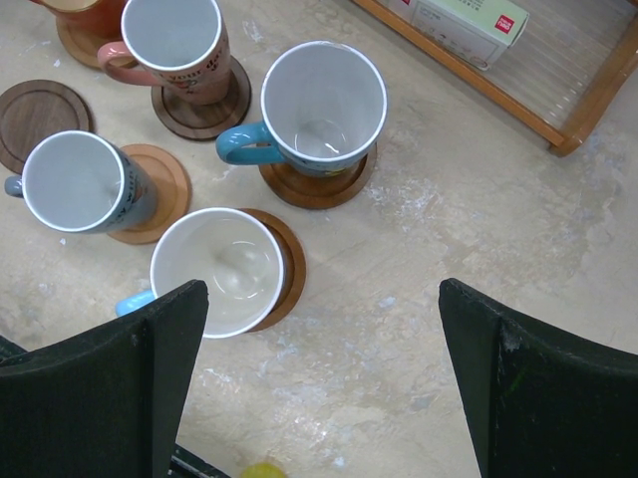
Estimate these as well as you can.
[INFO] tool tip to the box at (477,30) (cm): 28.9
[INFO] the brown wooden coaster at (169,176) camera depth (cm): 35.1
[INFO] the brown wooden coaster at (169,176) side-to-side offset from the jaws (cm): left by 13.9
